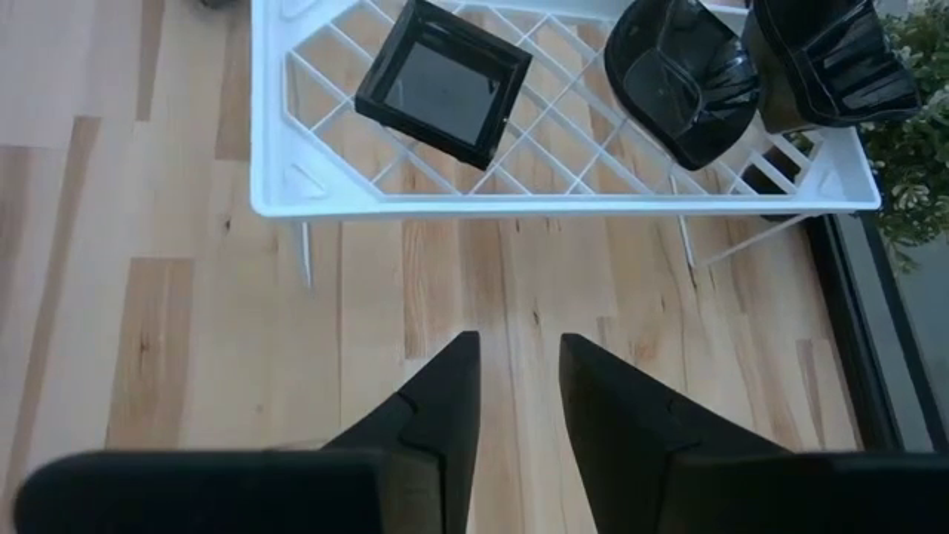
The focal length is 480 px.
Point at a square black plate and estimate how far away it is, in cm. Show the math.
Location: (442, 80)
Opposite edges: (380, 51), (509, 112)
Span in pixels = √((509 − 380)² + (112 − 51)²) = 143 px
True span ≈ 6.3 cm
Depth = focal length × true span ÷ span in pixels = 480 × 6.3 ÷ 143 = 21.1 cm
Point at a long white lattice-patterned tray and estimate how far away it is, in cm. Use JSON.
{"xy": [337, 168], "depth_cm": 20.8}
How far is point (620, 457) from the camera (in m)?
0.073
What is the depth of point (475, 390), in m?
0.086
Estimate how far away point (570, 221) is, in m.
0.408
